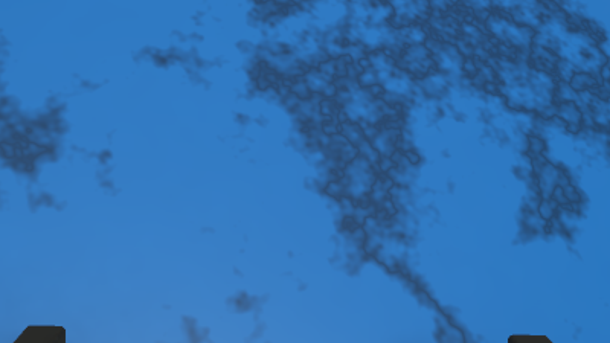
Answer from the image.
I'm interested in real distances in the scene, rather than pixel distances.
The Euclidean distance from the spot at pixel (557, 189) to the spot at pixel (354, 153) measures 7.2 cm.
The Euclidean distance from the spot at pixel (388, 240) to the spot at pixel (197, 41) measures 8.8 cm.
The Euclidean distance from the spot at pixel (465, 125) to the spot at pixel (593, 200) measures 5.0 cm.
